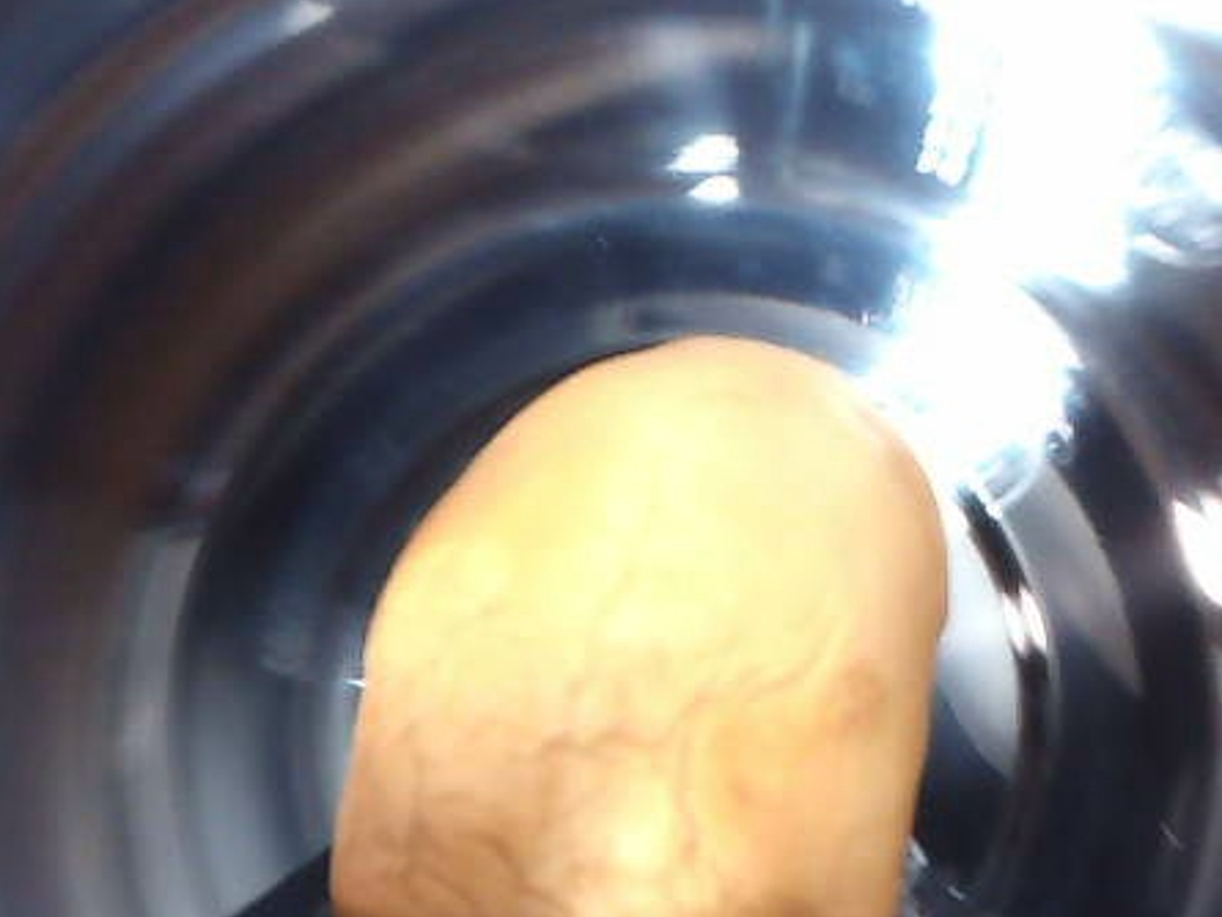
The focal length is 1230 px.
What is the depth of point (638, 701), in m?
0.099
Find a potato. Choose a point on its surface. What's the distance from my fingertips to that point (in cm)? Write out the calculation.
Where the fingertips would meet: at (627, 872), depth ≈ 13.4 cm
Potato: at (635, 800), depth ≈ 9.8 cm
Ahead = object depth - fingertip depth = 9.8 - 13.4 = -3.6 cm
Right of the fingertips ≈ 0.1 cm
Down from the fingertips ≈ -1.3 cm
Straight-line distance = √(ahead² + right² + down²) = √((-3.6)² + 0.1² + (-1.3)²) = 3.8 cm
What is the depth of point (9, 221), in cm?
16.9
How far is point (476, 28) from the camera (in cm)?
17.6
